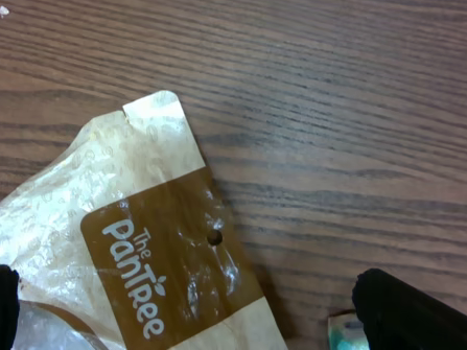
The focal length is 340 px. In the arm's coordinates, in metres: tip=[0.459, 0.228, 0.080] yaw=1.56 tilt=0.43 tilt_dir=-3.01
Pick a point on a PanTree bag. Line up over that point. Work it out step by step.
PanTree bag: pixel (147, 256)
Going straight down, the gripper lands at: (206, 233)
Gap right in the image ≈ -0.026 m
Gap up in the image ≈ -0.008 m
Image right, in the arm's axes = (cos(yaw), sin(yaw)) = (cos(1.56), sin(1.56)) = (0.011, 1.000)
Image up, in the arm's axes = (-sin(yaw), cos(yaw)) = (-1.000, 0.011)
Move = gap right * image right + gap up * image up = -0.026 * (0.011, 1.000) + (-0.008) * (-1.000, 0.011) = (0.008, -0.026) m
New position = tip + move = (0.459, 0.228) + (0.008, -0.026) = (0.467, 0.202) m
Length of the move = sqrt(0.008^2 + (-0.026)^2) = 0.027 m
Lined up before the move (within 0.02 m)? 0.027 >= 0.02, so no
